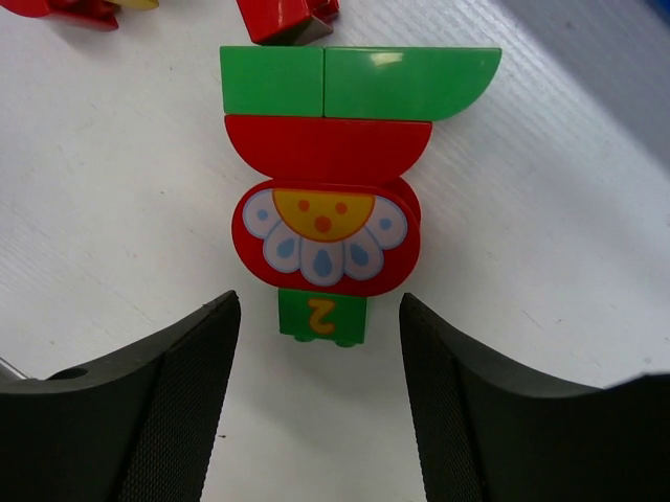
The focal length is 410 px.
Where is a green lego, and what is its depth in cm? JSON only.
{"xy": [310, 316], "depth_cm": 14.6}
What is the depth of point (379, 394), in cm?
19.1
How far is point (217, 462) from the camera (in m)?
0.230
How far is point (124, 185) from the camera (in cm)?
17.7
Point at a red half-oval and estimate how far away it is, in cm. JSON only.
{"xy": [300, 149], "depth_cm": 12.5}
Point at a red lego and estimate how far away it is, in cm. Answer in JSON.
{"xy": [275, 21], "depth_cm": 11.4}
